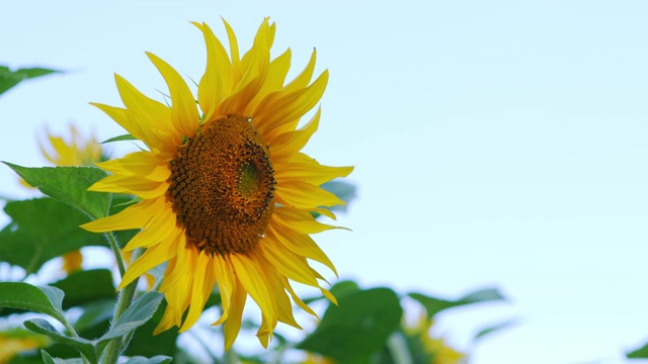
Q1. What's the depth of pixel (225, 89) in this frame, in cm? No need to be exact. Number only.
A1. 98

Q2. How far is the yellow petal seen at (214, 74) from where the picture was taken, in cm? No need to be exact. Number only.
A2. 96

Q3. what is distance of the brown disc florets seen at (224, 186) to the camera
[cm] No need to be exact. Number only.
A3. 100

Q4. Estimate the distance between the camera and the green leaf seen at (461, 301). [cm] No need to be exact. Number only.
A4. 162

